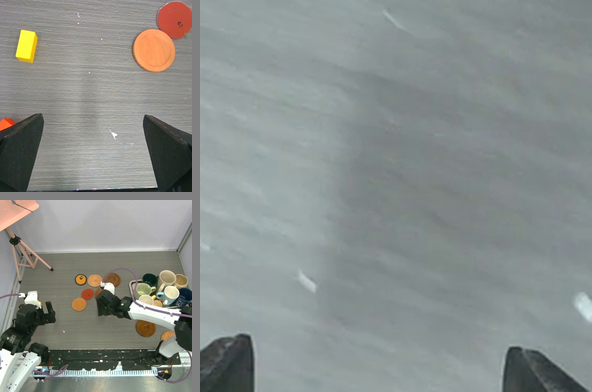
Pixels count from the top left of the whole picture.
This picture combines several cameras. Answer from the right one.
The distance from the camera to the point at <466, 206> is 230 mm.
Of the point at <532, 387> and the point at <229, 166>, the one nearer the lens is the point at <532, 387>.
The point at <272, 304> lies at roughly 243 mm from the camera.
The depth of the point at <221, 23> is 237 mm.
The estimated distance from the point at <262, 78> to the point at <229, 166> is 28 mm.
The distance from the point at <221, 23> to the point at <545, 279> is 117 mm.
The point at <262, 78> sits 236 mm from the camera.
